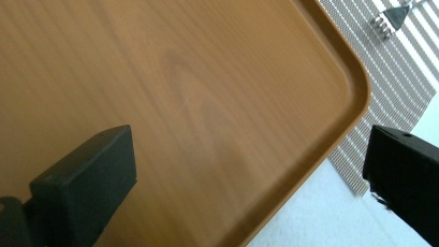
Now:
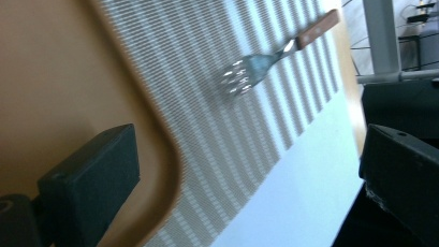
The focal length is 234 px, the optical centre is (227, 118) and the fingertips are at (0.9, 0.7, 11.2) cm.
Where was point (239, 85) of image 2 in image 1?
[383, 32]
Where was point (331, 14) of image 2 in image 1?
out of view
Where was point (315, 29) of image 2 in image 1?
out of view
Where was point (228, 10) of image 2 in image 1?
out of view
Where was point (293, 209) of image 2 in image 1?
out of view
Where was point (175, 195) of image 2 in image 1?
[367, 99]
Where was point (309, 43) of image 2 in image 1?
out of view
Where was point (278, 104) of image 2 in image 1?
[420, 46]
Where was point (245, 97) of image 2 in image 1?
[390, 41]
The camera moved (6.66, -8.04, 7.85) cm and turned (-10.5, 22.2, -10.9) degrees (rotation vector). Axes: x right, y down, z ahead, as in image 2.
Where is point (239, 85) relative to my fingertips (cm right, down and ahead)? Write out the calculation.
In image 1: (383, 32)
Lens distortion: small
Corrected for the turn = (383, 32) rotated by (10.5, -22.2, 10.9) degrees = (296, 20)
Parallax in y = 20 - 85 = -65 px
Pixels from centre = 20 - 118 = -98 px
Depth = (focal length · move down - pixels from centre · move ahead) / parallax = (234 · (-8.04) - (-98) · 7.85) / (-65) = (-1881.36 - (-769.3)) / (-65) = -1112.06 / (-65) = 17.1 cm
Right of the camera = (x - centre x) · depth / focal length = (239 - 227) · 17.1 / 234 = 0.9 cm
Down from the camera = (y - centre y) · depth / focal length = (85 - 118) · 17.1 / 234 = -2.4 cm
Offset = (right, down, depth) - fingertips = (0.9, -2.4, 17.1) - (0.9, 0.7, 11.2) = (0.0, -3.1, 5.9) cm
Would closing now pinch that exact spot? no
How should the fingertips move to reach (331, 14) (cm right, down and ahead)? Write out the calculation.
In image 1: out of view, so can't triangulate
Estimated depth ≈ 24.7 cm
Right of the camera ≈ 11.1 cm
Down from the camera ≈ -11.1 cm
Offset = (right, down, depth) - fingertips = (11.1, -11.1, 24.7) - (0.9, 0.7, 11.2) = (10.2, -11.8, 13.5) cm
Would closing now pinch that exact spot? no
